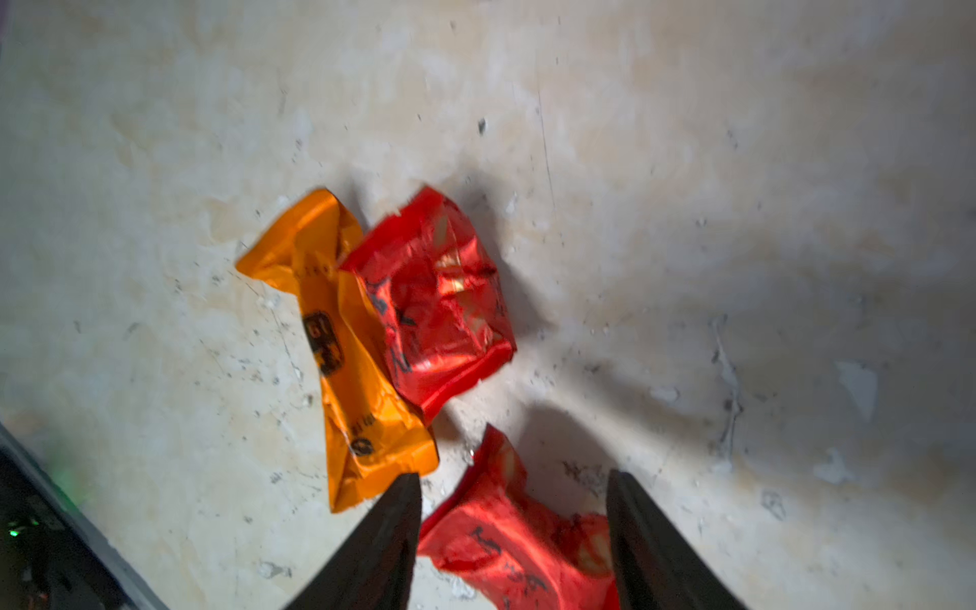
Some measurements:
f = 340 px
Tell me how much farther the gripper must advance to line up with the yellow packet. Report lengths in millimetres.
About 44 mm

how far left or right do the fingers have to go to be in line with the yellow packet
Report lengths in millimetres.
Left by 52 mm

